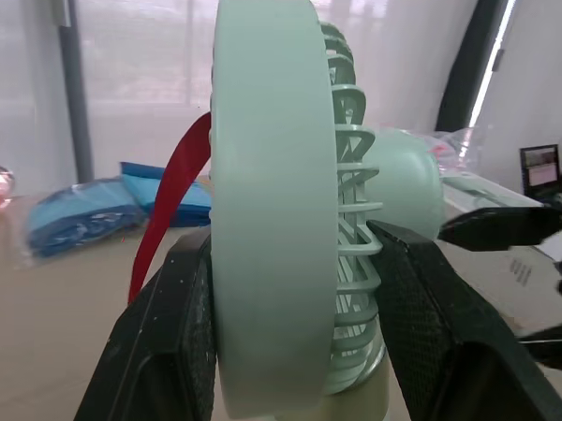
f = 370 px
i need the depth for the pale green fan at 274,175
7.1 cm
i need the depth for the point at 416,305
6.8 cm
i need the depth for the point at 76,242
40.8 cm
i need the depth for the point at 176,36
68.9 cm
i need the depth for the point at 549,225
21.3 cm
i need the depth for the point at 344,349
8.8 cm
